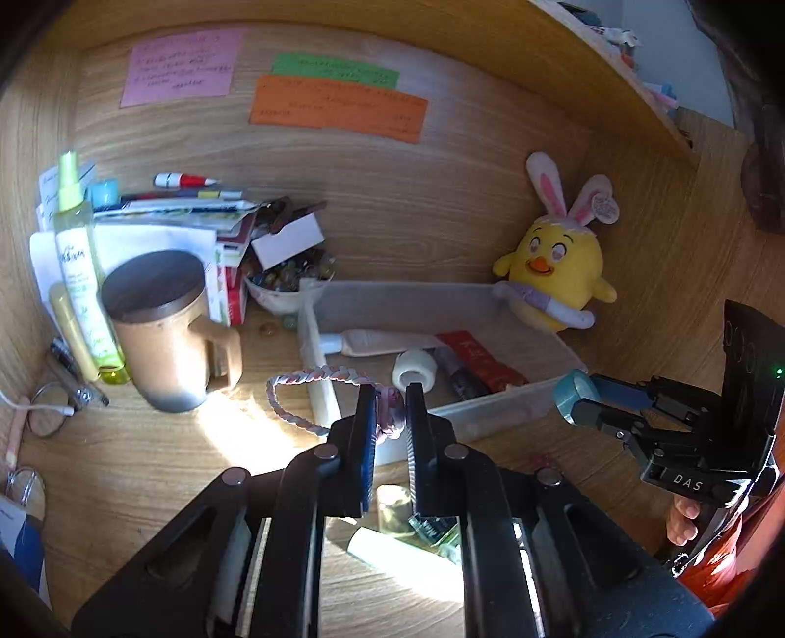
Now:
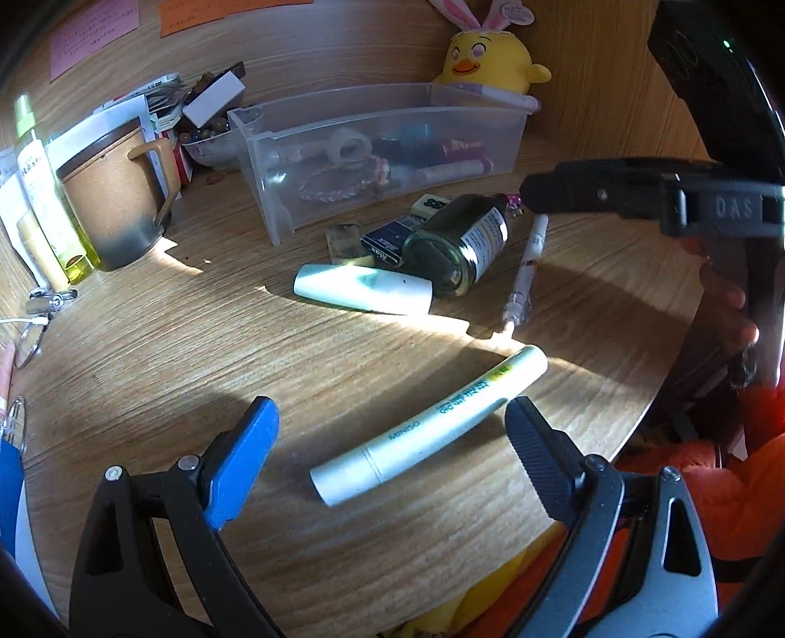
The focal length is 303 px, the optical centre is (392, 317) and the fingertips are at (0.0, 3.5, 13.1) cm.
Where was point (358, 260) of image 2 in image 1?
[401, 535]
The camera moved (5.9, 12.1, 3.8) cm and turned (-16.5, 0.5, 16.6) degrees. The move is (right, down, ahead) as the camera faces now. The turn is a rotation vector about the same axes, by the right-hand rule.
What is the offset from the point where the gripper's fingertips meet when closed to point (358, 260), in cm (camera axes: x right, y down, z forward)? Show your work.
Same point in image 1: (401, 535)
Lens distortion: too large to triangulate
Depth ≈ 16.5 cm
Right of the camera = (x − centre x) × depth ÷ focal length = (358 − 392) × 16.5 ÷ 303 = -1.9 cm
Down from the camera = (y − centre y) × depth ÷ focal length = (260 − 317) × 16.5 ÷ 303 = -3.1 cm
From the fingertips = (right, down, depth) − fingertips = (-1.9, -3.1, 16.5) − (0.0, 3.5, 13.1) = (-1.9, -6.6, 3.4) cm
Would the fingertips close on that exact spot? no
